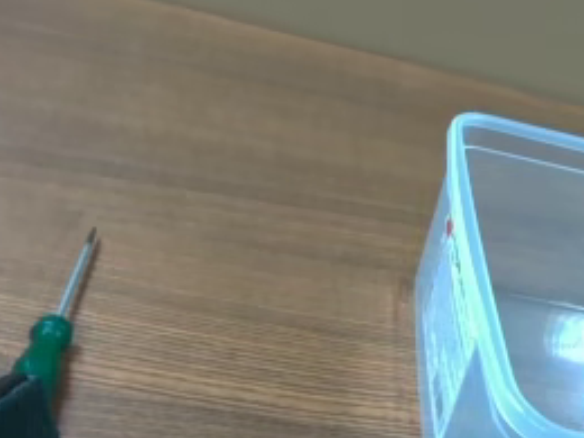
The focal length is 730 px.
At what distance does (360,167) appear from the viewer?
46.1cm

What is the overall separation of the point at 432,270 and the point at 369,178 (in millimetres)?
148

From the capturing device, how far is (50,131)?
0.426 m

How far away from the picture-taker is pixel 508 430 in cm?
20.0

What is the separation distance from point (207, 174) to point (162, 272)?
8.5 centimetres

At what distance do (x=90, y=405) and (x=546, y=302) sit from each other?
227 mm

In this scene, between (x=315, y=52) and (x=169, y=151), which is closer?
(x=169, y=151)

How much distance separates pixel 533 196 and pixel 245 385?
0.520ft

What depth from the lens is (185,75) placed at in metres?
0.508

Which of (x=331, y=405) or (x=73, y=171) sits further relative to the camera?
(x=73, y=171)

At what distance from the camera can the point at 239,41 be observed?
569mm

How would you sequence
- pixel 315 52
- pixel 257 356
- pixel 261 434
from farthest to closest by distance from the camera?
pixel 315 52 > pixel 257 356 > pixel 261 434

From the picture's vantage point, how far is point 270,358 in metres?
0.326

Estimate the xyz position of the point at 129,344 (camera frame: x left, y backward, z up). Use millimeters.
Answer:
(65, -318, -51)

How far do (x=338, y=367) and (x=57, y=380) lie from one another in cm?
11.2

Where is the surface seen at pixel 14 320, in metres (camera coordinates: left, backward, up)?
(0.110, -0.318, -0.040)

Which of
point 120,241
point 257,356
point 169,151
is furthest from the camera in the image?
point 169,151

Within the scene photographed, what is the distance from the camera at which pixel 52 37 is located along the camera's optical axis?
0.511m

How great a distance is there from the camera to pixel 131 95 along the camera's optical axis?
0.474 meters

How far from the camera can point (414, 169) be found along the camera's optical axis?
472 millimetres

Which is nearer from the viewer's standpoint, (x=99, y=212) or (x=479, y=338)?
(x=479, y=338)

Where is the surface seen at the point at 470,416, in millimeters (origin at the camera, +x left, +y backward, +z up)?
(-56, -227, -61)

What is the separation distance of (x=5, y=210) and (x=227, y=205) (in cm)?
10.6
